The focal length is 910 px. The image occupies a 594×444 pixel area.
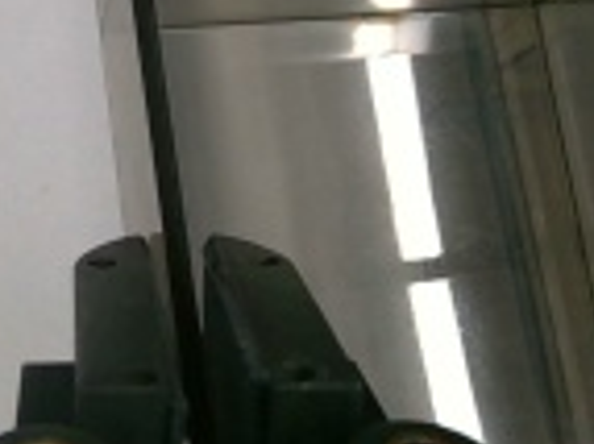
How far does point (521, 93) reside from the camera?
0.22 meters

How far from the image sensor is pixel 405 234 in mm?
209

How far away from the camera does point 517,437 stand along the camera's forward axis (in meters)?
0.21

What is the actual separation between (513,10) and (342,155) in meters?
0.05

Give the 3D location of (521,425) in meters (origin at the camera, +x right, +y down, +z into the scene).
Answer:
(0.047, 0.044, 0.207)

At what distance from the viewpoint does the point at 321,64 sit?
21.2cm

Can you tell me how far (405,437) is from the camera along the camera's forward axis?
0.08 m

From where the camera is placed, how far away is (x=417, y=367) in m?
0.20

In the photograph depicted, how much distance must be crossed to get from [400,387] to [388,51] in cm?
7.6

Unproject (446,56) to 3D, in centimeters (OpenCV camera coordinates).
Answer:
(3.3, -3.8, 21.9)

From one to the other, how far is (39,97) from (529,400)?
125 mm

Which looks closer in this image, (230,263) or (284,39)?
(230,263)

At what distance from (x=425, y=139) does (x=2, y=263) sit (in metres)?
0.10

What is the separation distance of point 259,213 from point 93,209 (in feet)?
0.12

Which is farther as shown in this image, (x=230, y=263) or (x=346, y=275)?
(x=346, y=275)

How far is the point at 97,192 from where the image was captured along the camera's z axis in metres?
0.19

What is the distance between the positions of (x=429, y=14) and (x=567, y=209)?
54 millimetres

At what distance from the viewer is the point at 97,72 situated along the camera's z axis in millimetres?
195

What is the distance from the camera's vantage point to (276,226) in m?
0.20

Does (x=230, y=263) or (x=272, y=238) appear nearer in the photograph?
(x=230, y=263)

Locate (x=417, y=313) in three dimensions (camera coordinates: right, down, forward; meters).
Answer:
(0.025, 0.020, 0.206)
